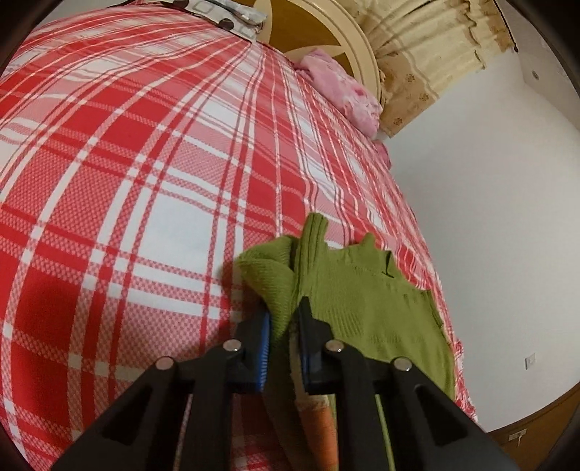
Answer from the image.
Query: From the camera, how far is the red-and-white plaid bed at pixel (144, 180), in millimeters? Number only.
Result: 114
Query: Is the spot at pixel (198, 67) nearer to the point the photo was taken from than the green knitted sweater at pixel (362, 300)? Return a boolean.
Result: false
Query: For this image, determine the depth of the spot at pixel (137, 178). Give it in millimeters. Number only.
Result: 111
Query: What's the depth of the pink cloth at pixel (340, 90) in this frame, in millimeters? Number only.
Result: 884
Query: How far from the camera would you say the spot at pixel (290, 256) is, in millimeters? Number only.
Result: 137
